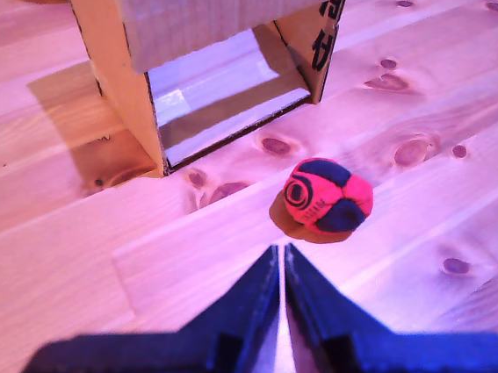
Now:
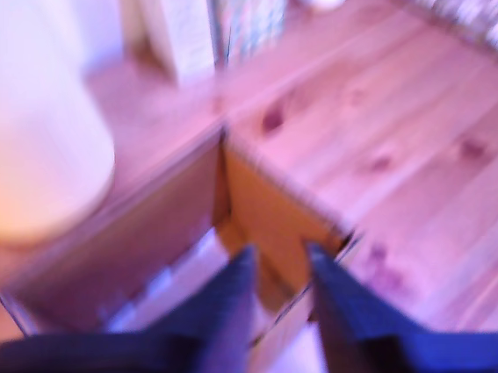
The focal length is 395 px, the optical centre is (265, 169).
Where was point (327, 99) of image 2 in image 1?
out of view
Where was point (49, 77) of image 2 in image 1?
out of view
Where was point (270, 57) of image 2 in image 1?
out of view
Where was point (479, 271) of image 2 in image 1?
[487, 91]
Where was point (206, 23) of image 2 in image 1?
out of view
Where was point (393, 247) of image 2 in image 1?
[403, 62]
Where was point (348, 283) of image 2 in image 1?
on the gripper
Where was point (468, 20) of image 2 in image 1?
out of view
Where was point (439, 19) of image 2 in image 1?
out of view
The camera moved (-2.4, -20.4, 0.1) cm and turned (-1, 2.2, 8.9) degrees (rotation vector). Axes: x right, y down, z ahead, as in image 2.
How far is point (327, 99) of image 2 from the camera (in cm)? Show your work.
Same point in image 1: out of view, so can't triangulate
Estimated depth ≈ 48.7 cm
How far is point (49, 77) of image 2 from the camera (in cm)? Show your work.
Same point in image 1: out of view, so can't triangulate
Estimated depth ≈ 28.5 cm
